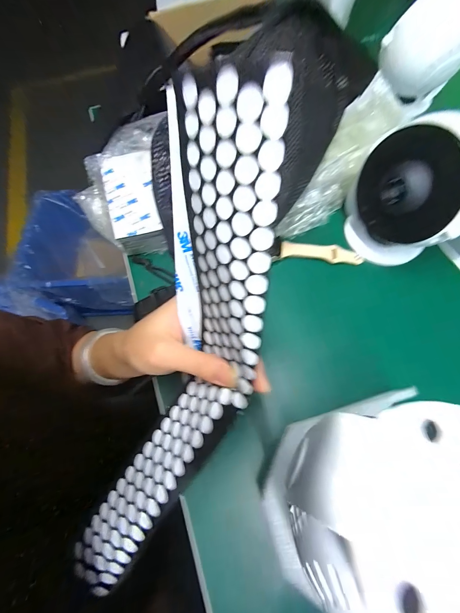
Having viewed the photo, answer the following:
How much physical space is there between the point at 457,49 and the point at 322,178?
9.68 inches

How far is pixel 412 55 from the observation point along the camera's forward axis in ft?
1.07

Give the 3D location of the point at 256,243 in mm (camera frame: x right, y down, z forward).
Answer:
(12, -28, 114)

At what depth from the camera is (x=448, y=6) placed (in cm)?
29.8

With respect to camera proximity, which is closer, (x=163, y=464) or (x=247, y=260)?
(x=247, y=260)

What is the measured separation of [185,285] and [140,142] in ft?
0.79

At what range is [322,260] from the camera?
29.0 centimetres

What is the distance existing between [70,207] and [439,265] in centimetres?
116.6

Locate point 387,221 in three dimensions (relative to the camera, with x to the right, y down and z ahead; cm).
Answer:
(15.4, -8.4, 25.4)

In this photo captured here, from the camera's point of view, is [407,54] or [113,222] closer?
[113,222]

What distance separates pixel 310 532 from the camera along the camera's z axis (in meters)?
0.12

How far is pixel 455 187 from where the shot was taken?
20.0cm

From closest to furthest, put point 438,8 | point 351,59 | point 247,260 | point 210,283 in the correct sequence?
point 247,260, point 210,283, point 351,59, point 438,8

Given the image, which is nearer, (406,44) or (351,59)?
(351,59)

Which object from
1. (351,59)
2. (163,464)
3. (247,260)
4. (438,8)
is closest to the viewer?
(247,260)

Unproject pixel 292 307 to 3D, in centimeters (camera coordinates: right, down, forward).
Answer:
(7.3, 0.1, 30.2)

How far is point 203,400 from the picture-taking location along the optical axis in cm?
17.0

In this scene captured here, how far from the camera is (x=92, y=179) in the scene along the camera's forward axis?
30.0cm

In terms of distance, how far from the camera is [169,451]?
0.566 ft

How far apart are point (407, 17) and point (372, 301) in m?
0.36

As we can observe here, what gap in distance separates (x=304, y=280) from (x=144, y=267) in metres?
0.18

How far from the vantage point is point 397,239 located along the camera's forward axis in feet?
0.83
